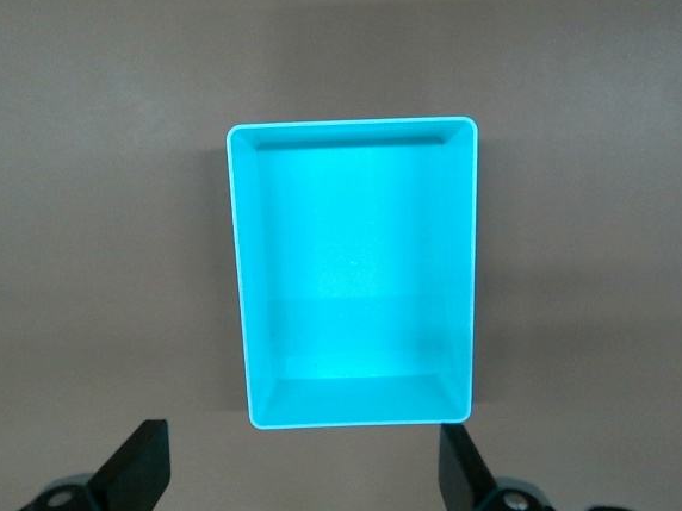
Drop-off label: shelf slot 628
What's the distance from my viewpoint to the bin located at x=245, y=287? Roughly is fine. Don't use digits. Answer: four hundred seventy-four millimetres
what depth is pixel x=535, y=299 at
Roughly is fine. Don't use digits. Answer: five hundred seventy millimetres
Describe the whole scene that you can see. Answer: A bright blue rectangular tray with rounded corners sits on a plain grey surface, seen from above. It is empty. Two black gripper fingers reach in from the bottom edge of the view.
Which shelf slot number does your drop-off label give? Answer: The label gives shelf slot 628.
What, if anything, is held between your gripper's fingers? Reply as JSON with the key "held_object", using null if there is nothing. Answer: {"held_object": null}
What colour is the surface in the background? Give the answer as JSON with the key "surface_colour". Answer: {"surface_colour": "grey"}
